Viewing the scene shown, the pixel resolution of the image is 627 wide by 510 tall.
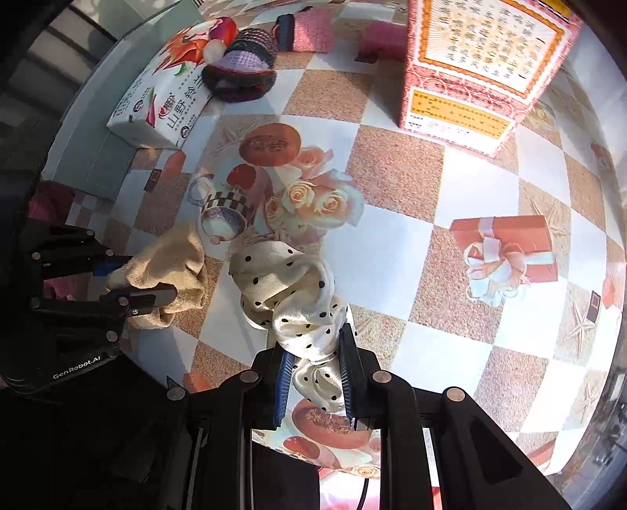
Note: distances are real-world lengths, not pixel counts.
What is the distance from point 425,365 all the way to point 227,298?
0.491 ft

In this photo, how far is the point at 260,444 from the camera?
16.3cm

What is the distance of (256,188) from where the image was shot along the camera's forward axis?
7.15 inches

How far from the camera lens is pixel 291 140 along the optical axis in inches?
7.08

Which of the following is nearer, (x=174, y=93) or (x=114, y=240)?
(x=174, y=93)

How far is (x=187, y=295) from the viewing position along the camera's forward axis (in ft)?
0.58

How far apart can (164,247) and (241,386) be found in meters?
0.14

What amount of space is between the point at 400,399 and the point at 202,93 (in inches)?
11.62

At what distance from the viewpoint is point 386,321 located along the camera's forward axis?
150mm

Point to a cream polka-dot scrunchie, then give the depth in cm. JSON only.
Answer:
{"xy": [290, 290], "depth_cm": 10.6}

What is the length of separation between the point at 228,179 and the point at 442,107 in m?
0.18

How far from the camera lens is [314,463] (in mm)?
152

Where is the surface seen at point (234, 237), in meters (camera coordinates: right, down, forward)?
(-0.064, -0.024, 0.181)

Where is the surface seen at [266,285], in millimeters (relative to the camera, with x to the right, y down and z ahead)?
(-22, 7, 107)

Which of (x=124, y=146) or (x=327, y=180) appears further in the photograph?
(x=124, y=146)

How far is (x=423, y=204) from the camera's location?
0.15 m

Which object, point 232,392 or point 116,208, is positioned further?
point 116,208

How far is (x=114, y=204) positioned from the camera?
22.8cm
